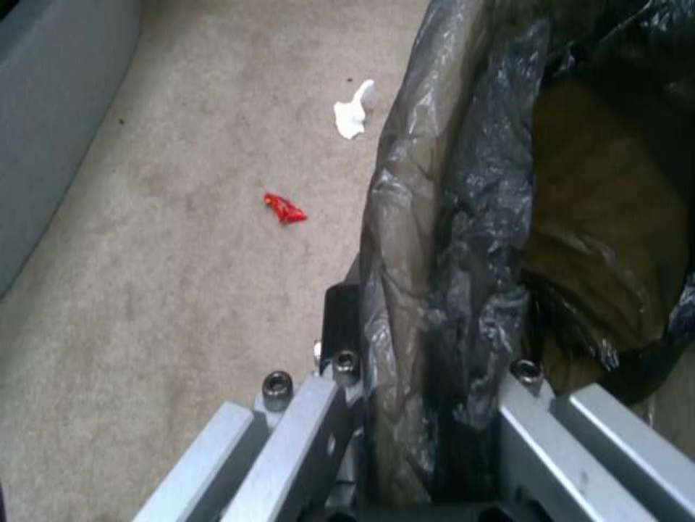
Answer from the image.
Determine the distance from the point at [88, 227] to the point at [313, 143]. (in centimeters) Approximately 43.1 centimeters.
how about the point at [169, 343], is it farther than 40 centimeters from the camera Yes
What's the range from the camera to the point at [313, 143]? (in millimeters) Looks like 746 millimeters.
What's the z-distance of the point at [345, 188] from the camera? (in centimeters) The point at [345, 188] sits about 68.8 centimeters away.
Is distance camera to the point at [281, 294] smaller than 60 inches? Yes
